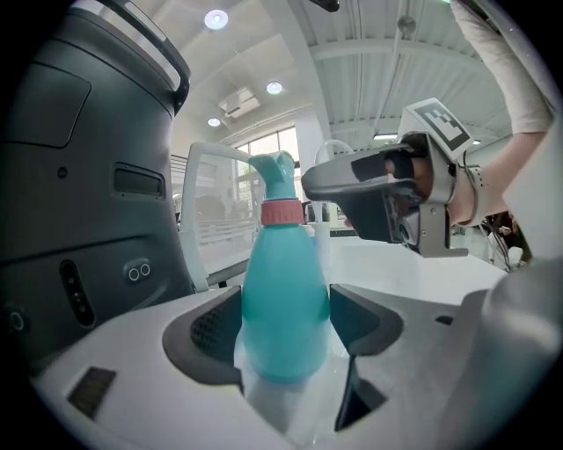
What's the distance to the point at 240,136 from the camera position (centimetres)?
488.8

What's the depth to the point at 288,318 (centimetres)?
7.1

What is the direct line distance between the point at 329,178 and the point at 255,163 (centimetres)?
6.5

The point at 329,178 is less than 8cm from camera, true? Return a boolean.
false

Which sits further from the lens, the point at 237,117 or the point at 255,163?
point at 237,117

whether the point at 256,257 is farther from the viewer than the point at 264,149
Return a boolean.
false

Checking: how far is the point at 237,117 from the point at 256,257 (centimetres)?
633.3

